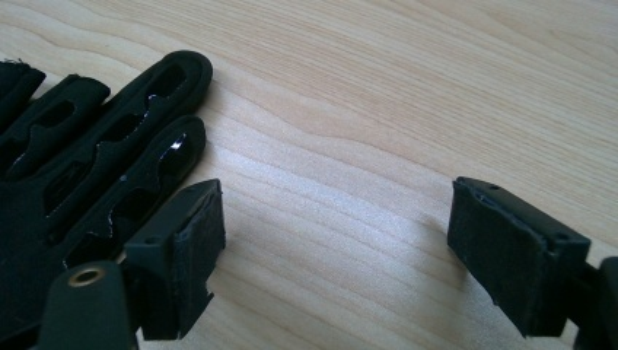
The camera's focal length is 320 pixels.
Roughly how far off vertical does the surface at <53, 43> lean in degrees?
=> around 90 deg
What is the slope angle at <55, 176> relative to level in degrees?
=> around 2 deg
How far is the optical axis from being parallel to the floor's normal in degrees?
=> around 29 deg
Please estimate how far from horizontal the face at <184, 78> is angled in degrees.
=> around 20 deg
